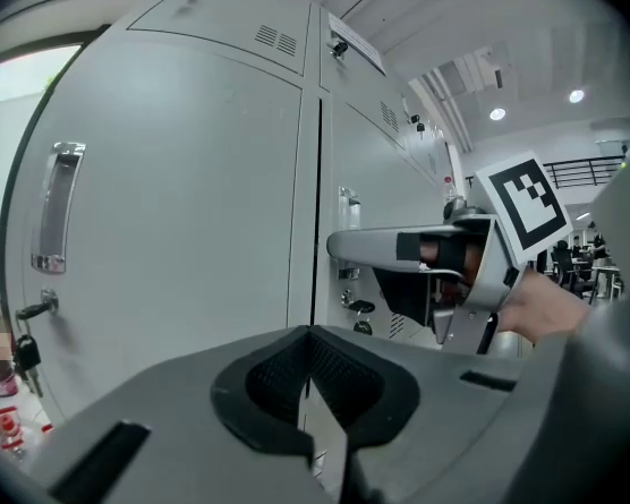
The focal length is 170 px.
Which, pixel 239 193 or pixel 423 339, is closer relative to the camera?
pixel 239 193

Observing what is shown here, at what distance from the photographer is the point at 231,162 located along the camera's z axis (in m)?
0.135

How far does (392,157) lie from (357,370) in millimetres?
372

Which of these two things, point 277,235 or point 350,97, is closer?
point 277,235

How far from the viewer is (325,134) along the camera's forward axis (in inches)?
7.94

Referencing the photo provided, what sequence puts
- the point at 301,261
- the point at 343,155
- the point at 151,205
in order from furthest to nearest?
the point at 343,155 > the point at 301,261 > the point at 151,205

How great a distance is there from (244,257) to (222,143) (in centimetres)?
10.9

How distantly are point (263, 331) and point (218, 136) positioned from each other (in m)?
0.192

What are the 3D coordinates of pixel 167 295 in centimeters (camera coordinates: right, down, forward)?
(-11.6, 3.6, 10.7)

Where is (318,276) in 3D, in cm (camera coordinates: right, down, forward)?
(0.5, 2.9, 19.5)

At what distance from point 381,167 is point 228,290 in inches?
12.04

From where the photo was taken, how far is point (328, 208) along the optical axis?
202 millimetres

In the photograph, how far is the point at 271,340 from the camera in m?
0.084

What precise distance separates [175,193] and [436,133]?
3.977ft

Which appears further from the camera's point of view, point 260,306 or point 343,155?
point 343,155

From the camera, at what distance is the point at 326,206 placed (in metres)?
0.202

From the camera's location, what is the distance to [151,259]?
10.0 centimetres

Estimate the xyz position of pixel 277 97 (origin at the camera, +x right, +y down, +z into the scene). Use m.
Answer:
(-0.043, -0.184, 0.157)

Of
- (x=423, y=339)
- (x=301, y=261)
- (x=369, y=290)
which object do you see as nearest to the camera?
(x=301, y=261)

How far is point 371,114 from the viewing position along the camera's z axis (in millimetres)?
273

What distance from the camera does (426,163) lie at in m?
0.451

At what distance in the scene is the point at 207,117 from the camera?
0.117 metres

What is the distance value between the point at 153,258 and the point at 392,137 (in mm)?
451
